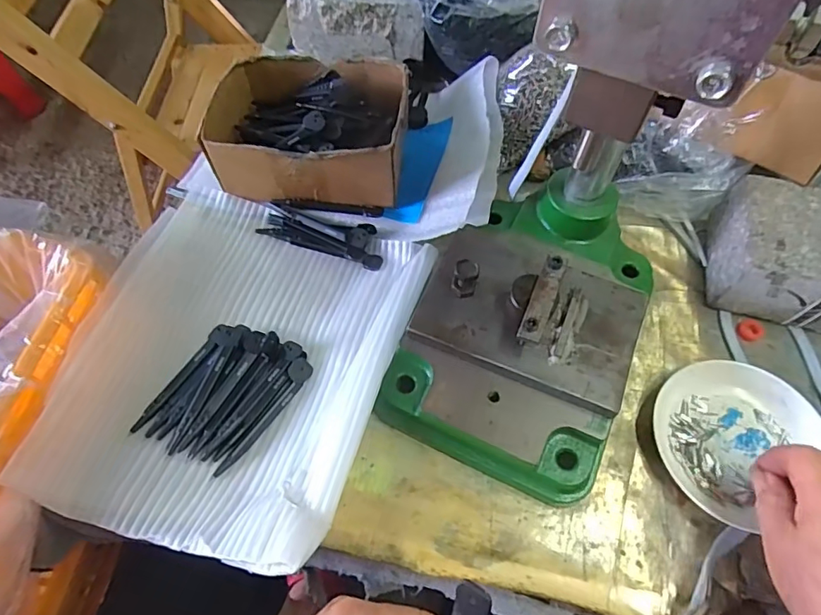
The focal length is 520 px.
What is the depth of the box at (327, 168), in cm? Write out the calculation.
Edge pixels: (198, 131), (405, 131)
Physical span ≈ 18.4 cm
Apparent span = 405 - 198 = 207 px
Depth = focal length × physical span / apparent span = 520 × 18.4 / 207 = 46.2 cm
